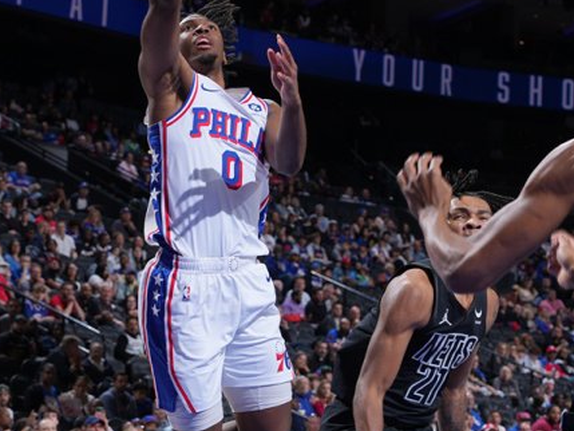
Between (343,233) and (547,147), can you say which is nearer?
(343,233)

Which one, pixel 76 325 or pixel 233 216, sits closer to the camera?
pixel 233 216

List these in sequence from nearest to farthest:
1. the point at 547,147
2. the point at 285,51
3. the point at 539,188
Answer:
the point at 539,188
the point at 285,51
the point at 547,147

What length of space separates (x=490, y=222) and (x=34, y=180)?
864 inches

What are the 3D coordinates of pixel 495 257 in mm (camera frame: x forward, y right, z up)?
(4229, 563, -113)

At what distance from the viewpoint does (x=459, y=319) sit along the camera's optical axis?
663cm

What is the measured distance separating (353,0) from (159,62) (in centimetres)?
3368

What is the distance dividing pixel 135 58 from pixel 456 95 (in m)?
7.59

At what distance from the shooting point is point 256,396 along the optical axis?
653cm

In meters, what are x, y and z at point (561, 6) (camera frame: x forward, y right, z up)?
(39.68, 6.97, 5.33)

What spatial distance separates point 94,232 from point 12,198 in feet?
4.34

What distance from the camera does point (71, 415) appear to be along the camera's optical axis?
15.8 m

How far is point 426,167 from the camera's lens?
4.62 m

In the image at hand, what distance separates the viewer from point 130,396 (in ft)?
55.1

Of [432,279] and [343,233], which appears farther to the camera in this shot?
[343,233]

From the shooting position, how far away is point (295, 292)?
23.0 meters

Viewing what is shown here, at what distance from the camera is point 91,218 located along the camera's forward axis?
76.1ft

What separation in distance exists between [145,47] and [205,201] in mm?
749

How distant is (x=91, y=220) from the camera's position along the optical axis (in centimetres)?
2315

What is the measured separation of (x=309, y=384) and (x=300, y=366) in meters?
0.74

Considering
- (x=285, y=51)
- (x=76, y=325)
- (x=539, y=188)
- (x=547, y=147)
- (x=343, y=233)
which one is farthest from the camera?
(x=547, y=147)

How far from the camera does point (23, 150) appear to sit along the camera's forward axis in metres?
27.3

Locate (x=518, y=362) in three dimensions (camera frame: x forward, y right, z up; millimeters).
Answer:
(24410, 3595, -2277)
